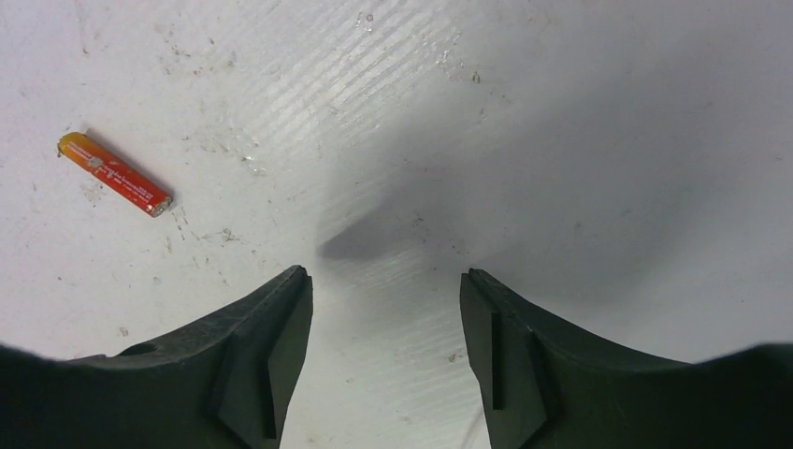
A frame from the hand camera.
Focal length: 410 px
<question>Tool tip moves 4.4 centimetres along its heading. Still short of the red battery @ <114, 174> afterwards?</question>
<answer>no</answer>
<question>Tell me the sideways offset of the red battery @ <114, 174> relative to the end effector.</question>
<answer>103 millimetres to the left</answer>
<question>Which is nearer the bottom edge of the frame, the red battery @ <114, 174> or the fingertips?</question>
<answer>the fingertips</answer>
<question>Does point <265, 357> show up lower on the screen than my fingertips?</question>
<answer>yes</answer>
